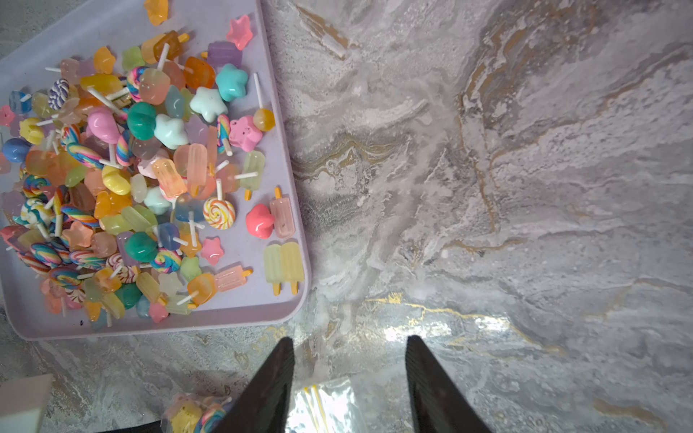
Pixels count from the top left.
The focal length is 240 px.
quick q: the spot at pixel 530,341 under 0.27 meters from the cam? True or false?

True.

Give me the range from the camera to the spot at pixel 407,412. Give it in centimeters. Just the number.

17.2

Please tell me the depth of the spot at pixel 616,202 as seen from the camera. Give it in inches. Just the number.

5.2

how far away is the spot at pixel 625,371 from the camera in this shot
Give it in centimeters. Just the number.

13.6

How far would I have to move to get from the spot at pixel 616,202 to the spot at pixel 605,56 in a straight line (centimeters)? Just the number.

7.2

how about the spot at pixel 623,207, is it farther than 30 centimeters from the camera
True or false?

False.

